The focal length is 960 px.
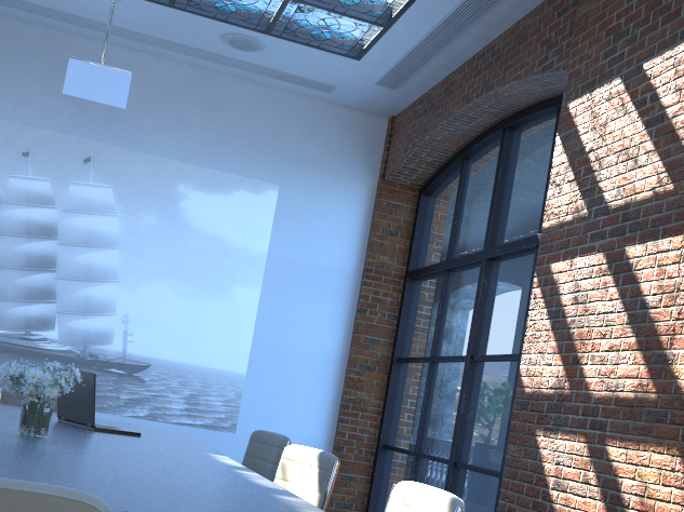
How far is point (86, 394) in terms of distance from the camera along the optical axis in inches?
185

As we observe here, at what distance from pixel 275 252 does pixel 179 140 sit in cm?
132

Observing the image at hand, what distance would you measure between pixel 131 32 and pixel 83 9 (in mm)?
457

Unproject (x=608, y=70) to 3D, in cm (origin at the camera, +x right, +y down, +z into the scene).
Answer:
(146, -101, 533)

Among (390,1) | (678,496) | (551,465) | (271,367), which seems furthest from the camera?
(271,367)

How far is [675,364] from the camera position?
411cm

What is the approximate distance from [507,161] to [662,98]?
115 inches

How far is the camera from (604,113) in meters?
5.27

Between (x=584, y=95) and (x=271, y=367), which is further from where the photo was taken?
(x=271, y=367)

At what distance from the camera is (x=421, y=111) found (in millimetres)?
8598

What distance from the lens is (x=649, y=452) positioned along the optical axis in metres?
4.14

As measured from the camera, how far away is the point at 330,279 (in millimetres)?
9153

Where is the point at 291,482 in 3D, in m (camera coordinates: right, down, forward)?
(-0.23, 1.01, 4.20)

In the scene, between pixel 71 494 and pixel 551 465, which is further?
pixel 551 465

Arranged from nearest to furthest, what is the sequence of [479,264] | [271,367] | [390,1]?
[390,1]
[479,264]
[271,367]

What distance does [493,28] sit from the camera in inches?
278

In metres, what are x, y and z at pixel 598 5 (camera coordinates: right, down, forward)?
(1.47, -1.43, 5.64)

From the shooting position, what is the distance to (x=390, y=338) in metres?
9.14

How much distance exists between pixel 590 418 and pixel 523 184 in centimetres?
293

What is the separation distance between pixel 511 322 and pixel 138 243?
3580 mm

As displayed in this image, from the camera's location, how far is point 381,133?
946cm

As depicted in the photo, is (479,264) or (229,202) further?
(229,202)

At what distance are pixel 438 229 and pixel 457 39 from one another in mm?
2054
